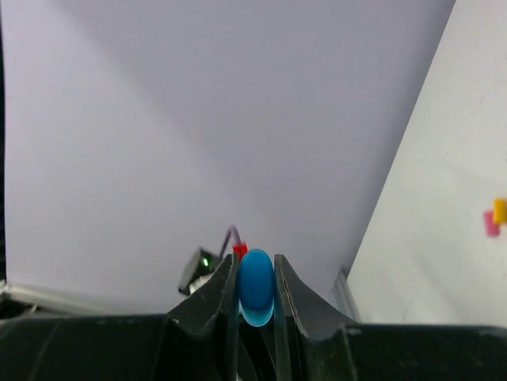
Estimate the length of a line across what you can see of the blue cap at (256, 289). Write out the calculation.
Actual size ≈ 3.1 cm
Edges: (256, 249), (256, 326)
Size in pixels = 326 - 249 = 77 px
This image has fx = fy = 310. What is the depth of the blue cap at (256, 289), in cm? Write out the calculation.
Distance = focal length · actual size / size in pixels = 310 · 3.1 / 77 = 12.5 cm
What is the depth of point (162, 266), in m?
0.86
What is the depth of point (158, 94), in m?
0.70
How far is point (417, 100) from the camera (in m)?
0.66
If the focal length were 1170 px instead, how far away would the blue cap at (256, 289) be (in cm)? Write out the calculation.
Distance = focal length · actual size / size in pixels = 1170 · 3.1 / 77 = 47.1 cm
